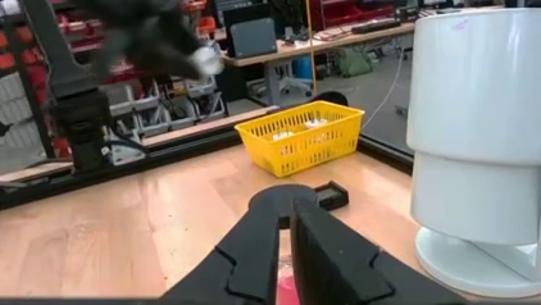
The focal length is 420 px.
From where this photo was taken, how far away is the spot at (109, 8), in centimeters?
About 42 cm.

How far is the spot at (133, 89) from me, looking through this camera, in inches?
About 87 in.

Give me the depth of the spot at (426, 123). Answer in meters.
About 0.30 m.

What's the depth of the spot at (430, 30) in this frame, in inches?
About 11 in.

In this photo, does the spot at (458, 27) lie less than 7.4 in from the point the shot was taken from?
No.

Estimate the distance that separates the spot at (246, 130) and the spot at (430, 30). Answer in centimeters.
About 36 cm.

